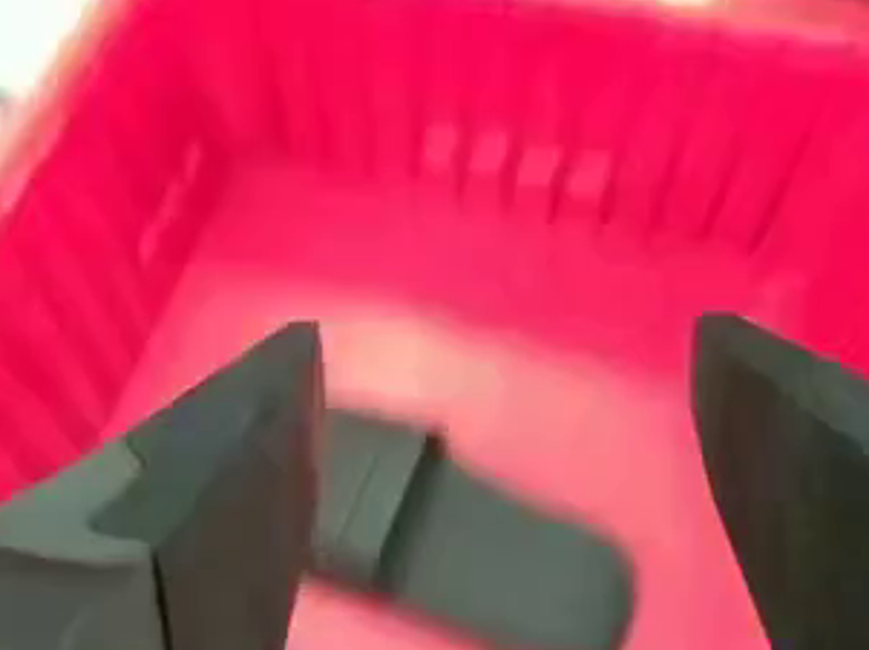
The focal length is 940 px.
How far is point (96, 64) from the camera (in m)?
0.452
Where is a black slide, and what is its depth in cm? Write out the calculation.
Location: (430, 539)
Endpoints: (435, 622), (492, 486)
Size in the image = √((492 − 435)² + (622 − 486)²) = 147 px
Physical size ≈ 7.6 cm
Distance = focal length × physical size ÷ size in the image = 940 × 7.6 ÷ 147 = 48.6 cm
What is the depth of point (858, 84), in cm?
47.0
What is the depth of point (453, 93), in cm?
56.8
